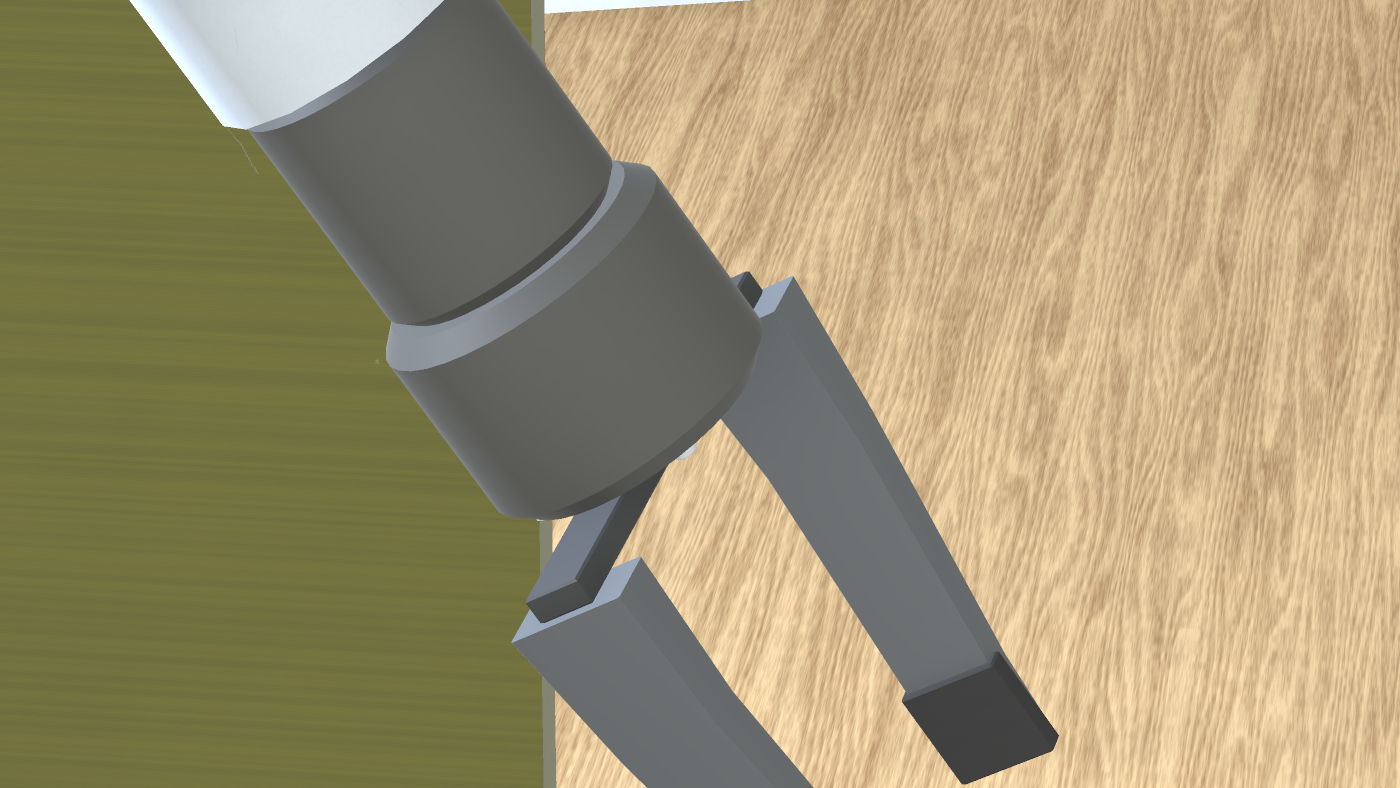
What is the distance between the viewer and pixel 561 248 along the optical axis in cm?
112.2

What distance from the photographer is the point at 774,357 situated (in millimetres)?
1193

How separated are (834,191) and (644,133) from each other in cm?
18.1

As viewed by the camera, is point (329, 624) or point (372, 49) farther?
point (329, 624)

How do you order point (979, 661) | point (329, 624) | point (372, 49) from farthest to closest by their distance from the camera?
1. point (329, 624)
2. point (979, 661)
3. point (372, 49)

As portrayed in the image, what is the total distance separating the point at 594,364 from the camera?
1.120 m

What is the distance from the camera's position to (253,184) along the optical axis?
4.958ft

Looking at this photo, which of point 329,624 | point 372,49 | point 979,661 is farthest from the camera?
point 329,624

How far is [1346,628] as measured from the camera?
11.347 ft

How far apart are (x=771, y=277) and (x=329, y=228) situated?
112.96 inches

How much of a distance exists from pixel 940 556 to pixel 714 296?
10.0 centimetres

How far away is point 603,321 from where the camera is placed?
1.118 m

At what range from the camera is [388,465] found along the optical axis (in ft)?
5.037

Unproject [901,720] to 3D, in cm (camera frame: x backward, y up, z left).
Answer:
(-334.5, -18.4, -11.3)

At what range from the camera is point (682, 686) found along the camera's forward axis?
1.118 meters

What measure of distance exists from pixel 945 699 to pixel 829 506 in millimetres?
47

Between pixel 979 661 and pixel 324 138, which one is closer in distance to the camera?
pixel 324 138

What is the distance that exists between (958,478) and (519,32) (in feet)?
8.368

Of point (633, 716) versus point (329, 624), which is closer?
point (633, 716)

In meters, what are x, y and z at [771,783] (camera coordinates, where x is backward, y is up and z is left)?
(-1.130, -0.074, -0.014)

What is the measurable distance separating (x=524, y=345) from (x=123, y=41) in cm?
40.8

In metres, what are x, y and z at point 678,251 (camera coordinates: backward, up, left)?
(-1.131, 0.027, 0.004)

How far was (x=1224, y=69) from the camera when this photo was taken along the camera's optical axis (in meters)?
4.386
